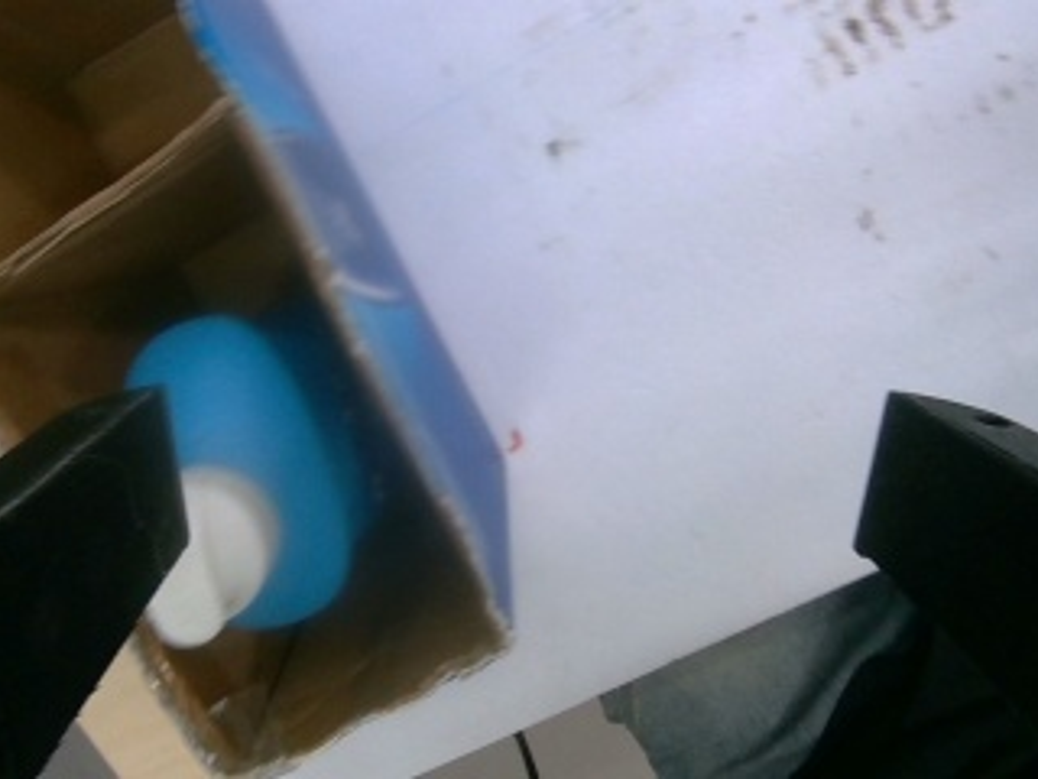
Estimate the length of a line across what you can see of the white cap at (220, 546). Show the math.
Actual span ≈ 3.5 cm
Endpoints: (197, 644), (237, 477)
Span in pixels = √((237 − 197)² + (644 − 477)²) = 172 px
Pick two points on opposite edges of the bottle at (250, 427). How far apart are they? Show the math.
Actual span ≈ 7.7 cm
Endpoints: (240, 318), (270, 625)
Span in pixels = √((270 − 240)² + (625 − 318)²) = 308 px
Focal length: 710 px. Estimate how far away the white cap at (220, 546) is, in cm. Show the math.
Distance from the camera = focal length × actual span / span in pixels = 710 × 3.5 / 172 = 14.4 cm
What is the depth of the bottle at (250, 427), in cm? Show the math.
Distance from the camera = focal length × actual span / span in pixels = 710 × 7.7 / 308 = 17.8 cm
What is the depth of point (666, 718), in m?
0.466
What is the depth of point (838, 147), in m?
0.310
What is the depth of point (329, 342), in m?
0.225
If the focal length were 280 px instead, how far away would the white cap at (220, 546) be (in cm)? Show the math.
Distance from the camera = focal length × actual span / span in pixels = 280 × 3.5 / 172 = 5.7 cm
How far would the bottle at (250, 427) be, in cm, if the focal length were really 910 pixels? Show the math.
Distance from the camera = focal length × actual span / span in pixels = 910 × 7.7 / 308 = 22.8 cm
